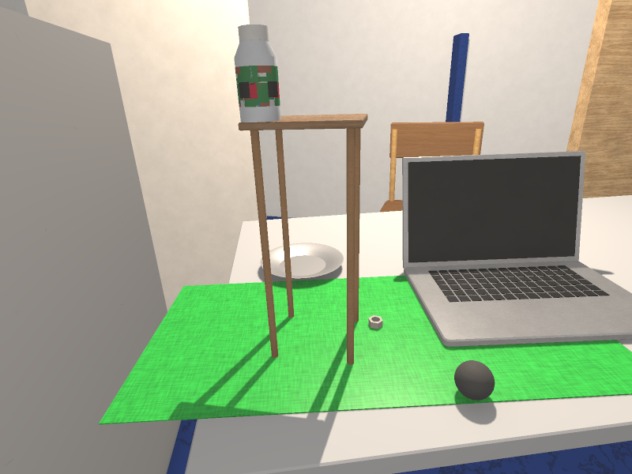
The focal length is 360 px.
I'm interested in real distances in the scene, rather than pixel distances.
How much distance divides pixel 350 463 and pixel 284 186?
0.338m

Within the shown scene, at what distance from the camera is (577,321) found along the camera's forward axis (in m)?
0.530

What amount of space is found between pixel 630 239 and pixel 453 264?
474mm

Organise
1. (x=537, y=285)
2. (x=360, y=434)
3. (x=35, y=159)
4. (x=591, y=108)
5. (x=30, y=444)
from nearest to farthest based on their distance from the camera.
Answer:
(x=360, y=434) < (x=30, y=444) < (x=35, y=159) < (x=537, y=285) < (x=591, y=108)

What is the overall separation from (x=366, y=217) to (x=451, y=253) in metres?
0.370

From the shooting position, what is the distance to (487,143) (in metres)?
2.457

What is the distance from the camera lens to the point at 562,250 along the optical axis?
0.711 meters

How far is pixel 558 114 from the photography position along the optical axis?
2.270m

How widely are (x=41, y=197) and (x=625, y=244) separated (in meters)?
1.156

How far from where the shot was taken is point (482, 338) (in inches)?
19.70

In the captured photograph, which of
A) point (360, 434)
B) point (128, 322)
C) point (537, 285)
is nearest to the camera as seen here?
point (360, 434)

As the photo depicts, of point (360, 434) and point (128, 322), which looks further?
point (128, 322)

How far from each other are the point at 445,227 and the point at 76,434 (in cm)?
75.5

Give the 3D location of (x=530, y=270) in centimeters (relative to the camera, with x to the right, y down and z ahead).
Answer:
(40.4, 6.3, 68.2)

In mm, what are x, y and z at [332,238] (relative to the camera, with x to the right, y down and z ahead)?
(40, 5, 901)

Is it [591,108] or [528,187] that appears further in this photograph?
[591,108]

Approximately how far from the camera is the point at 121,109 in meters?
0.903

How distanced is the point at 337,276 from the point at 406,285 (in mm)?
133

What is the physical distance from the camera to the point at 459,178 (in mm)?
689

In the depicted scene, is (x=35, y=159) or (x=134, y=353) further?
(x=134, y=353)

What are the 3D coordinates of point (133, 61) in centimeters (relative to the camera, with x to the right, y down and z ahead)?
(-67.1, -64.5, 132.8)

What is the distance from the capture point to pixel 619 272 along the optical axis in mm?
690

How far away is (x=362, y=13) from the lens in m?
2.426
